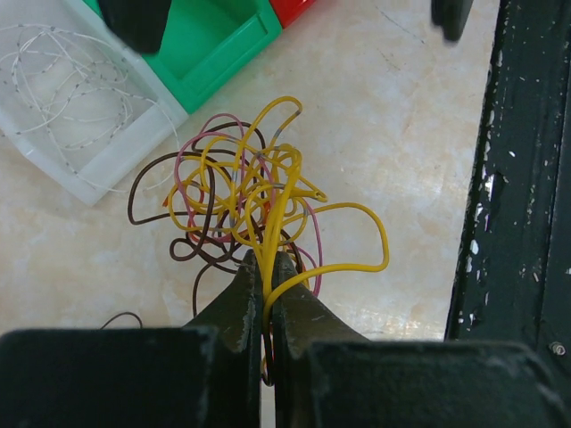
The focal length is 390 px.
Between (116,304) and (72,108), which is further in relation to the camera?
(72,108)

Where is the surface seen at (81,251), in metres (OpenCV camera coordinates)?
(-0.190, 0.034, 0.349)

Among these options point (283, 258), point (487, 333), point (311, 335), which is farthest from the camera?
point (487, 333)

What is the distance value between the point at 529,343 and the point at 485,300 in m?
0.05

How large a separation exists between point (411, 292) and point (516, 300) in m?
0.09

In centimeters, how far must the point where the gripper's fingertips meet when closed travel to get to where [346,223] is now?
20.9

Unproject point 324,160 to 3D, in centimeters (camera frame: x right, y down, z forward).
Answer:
(3.6, -5.0, 36.2)

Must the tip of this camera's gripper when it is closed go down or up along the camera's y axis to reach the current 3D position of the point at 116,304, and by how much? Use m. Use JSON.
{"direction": "down", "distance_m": 0.062}

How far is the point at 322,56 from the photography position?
0.39 m

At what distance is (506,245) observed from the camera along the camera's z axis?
1.110 ft

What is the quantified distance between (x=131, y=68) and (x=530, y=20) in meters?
0.38

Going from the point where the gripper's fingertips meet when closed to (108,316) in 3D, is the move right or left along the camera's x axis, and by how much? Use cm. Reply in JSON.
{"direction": "left", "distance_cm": 15.1}

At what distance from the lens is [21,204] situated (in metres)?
0.36

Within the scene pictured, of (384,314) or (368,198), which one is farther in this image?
(368,198)

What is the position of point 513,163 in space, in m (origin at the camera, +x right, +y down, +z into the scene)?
(0.205, -0.046, 0.354)

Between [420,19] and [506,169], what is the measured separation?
6.81 inches

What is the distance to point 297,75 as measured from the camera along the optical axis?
1.254 feet

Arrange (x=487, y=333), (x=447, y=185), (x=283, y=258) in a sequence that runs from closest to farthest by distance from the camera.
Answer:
(x=283, y=258), (x=487, y=333), (x=447, y=185)

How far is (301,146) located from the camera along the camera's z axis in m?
0.36

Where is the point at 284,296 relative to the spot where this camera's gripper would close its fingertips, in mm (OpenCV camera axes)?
(6, 2, -50)

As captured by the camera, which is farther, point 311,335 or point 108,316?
point 108,316

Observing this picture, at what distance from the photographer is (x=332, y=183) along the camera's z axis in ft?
1.17

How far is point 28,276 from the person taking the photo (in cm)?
34.5

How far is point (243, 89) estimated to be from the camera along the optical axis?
38.0 centimetres

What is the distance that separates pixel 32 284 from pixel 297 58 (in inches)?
13.11

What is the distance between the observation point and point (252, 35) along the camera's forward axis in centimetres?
34.7

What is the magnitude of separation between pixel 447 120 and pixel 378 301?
0.18m
